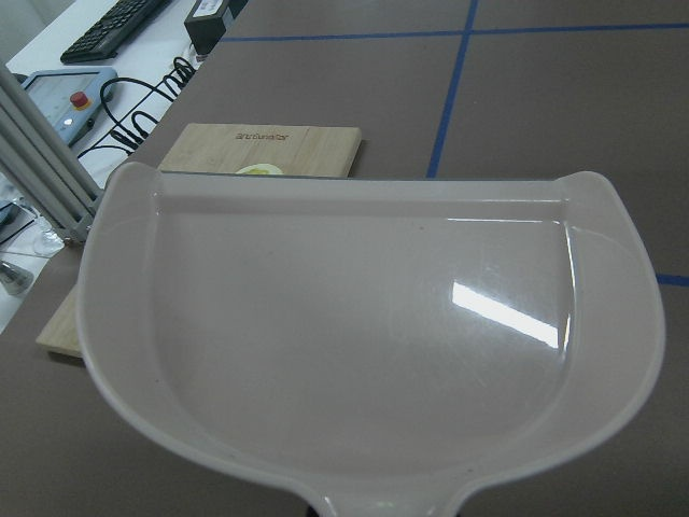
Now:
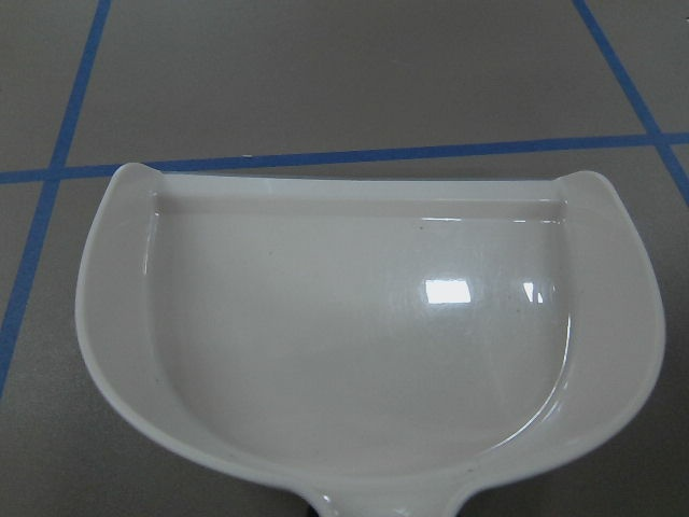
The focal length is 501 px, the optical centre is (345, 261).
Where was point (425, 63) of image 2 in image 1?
out of view
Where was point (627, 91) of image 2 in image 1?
out of view
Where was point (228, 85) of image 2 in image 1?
hidden
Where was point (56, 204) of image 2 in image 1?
hidden
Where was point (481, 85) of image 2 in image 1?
out of view
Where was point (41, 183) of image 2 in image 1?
hidden
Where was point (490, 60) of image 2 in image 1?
out of view
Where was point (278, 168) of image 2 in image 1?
hidden
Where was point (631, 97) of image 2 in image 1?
out of view
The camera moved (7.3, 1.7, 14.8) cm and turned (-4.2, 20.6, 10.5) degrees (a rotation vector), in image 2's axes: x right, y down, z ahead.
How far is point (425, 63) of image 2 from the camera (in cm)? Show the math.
Match in image 1: out of view, so can't triangulate
Depth by eye ~ 37.3 cm
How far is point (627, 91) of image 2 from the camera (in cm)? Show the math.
Match in image 1: out of view, so can't triangulate
Depth by eye ~ 35.7 cm
